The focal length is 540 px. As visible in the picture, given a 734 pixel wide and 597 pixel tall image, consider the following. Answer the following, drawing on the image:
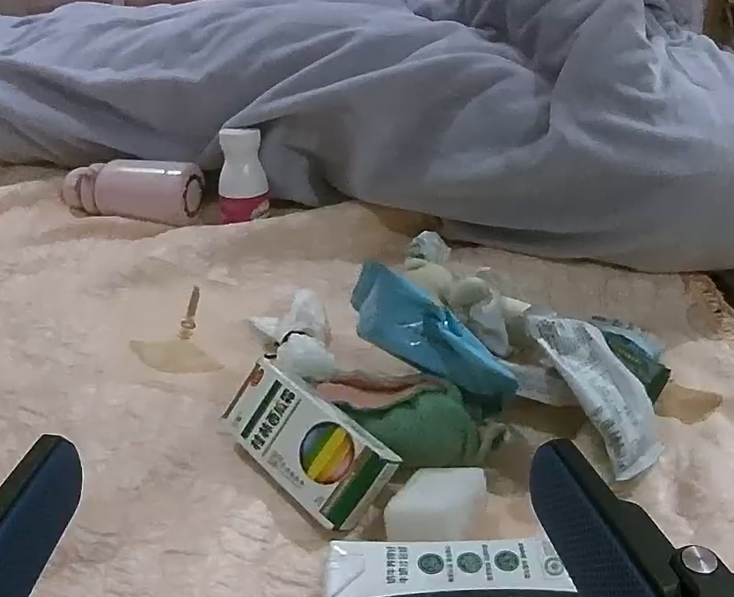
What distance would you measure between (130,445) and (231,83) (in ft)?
1.153

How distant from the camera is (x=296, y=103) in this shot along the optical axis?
0.458 meters

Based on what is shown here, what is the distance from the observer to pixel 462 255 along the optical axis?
19.01 inches

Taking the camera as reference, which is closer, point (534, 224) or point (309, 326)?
point (309, 326)

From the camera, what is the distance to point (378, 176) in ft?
1.566

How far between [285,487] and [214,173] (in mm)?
368

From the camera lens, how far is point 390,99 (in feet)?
1.446

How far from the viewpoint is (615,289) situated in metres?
0.443

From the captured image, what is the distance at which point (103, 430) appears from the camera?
31.6 centimetres

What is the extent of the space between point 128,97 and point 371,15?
0.270 m

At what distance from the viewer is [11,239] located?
0.465 m

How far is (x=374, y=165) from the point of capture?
18.59 inches

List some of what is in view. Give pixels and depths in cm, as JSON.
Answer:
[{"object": "pink flask", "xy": [138, 189], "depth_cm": 50.0}, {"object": "lilac duvet", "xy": [358, 110], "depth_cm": 44.9}, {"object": "white printed pouch", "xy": [605, 392], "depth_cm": 30.6}, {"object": "white block", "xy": [437, 502], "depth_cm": 25.8}, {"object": "blue wrapper", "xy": [429, 330], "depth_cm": 31.5}, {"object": "green-and-white box", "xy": [310, 449], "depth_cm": 28.7}]

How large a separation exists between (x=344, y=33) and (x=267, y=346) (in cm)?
29.5

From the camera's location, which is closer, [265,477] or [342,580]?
[342,580]

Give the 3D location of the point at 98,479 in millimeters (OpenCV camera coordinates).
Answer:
(-160, 111, 284)

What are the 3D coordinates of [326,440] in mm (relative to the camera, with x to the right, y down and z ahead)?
(-21, 77, 286)

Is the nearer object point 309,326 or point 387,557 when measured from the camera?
point 387,557
